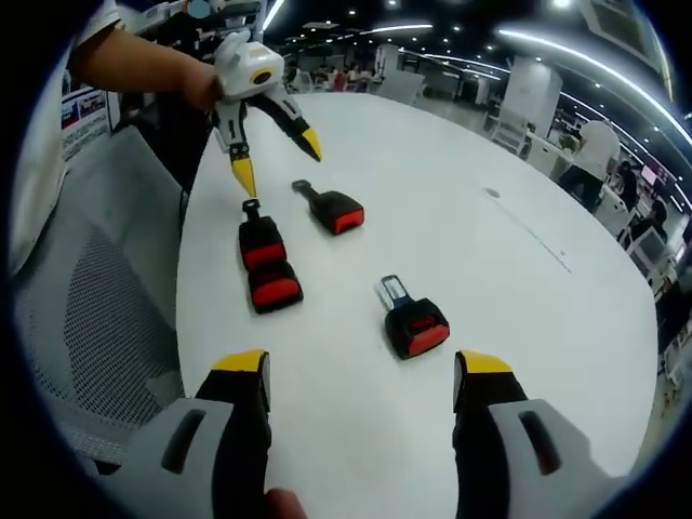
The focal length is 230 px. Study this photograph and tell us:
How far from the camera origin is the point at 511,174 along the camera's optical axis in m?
0.632

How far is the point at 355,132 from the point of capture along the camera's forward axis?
2.067 ft

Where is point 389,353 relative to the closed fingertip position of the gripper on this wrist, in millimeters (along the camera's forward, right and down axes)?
(79, 31, 27)

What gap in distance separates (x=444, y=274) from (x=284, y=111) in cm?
30.1

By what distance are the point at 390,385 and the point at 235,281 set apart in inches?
7.96

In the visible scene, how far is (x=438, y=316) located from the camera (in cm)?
20.1

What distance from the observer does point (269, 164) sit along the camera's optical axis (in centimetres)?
44.9

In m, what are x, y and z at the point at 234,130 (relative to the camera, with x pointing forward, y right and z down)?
(0.222, -0.147, -0.160)

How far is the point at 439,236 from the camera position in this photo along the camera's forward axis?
341 millimetres

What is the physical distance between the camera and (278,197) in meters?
0.367

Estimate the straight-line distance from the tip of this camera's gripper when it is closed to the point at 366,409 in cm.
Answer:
7.6

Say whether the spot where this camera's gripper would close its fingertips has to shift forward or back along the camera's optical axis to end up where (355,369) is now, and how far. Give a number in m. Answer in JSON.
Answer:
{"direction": "forward", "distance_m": 0.065}

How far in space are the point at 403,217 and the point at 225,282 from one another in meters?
0.279

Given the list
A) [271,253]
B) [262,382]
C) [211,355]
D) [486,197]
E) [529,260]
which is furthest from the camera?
[486,197]

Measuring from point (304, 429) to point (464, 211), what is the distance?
17.23 inches

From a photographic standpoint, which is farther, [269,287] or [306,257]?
[306,257]

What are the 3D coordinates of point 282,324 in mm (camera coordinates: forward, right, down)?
(214, -70, 65)

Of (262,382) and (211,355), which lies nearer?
(262,382)

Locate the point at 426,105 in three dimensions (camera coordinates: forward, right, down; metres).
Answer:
(3.664, 1.468, -3.093)

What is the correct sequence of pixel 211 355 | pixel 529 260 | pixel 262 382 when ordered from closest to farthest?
pixel 262 382, pixel 211 355, pixel 529 260

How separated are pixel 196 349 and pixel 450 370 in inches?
10.02

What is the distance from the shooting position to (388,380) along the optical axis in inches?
7.30

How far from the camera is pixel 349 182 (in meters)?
0.415

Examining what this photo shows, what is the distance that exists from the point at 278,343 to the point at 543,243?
1.760 feet

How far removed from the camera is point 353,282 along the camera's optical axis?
0.856ft

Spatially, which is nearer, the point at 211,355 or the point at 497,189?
the point at 211,355

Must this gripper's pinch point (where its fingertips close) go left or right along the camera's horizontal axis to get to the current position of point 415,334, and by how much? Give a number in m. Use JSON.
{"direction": "right", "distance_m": 0.051}
